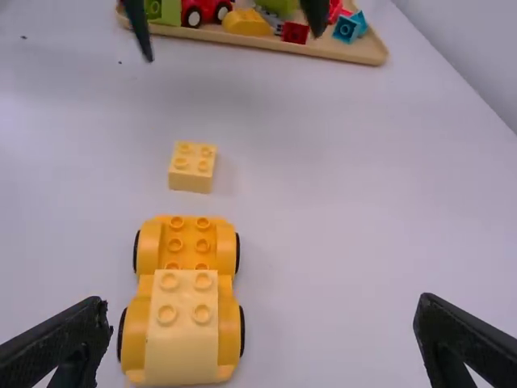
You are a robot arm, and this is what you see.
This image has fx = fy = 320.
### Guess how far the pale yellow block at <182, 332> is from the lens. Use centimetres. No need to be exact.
14 cm

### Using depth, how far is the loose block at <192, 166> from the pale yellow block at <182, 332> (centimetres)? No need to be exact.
13 cm

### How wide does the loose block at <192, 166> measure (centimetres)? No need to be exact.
3 cm

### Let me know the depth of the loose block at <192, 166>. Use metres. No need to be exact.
0.24 m

